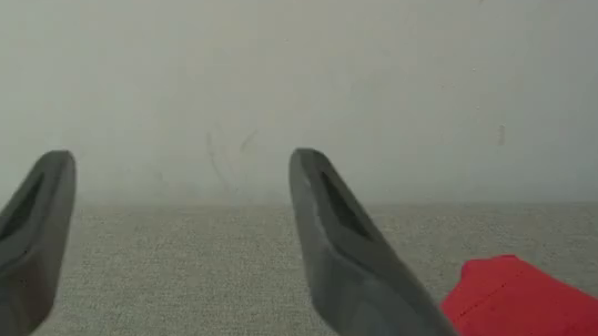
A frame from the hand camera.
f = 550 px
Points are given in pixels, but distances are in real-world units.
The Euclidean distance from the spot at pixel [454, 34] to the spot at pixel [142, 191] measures 11.4 inches.
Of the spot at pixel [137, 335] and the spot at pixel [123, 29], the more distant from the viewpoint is the spot at pixel [123, 29].
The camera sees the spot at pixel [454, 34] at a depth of 16.5 inches.
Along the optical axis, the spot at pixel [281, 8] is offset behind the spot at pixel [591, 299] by 3.8 inches.
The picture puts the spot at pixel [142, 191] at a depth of 19.1 inches.
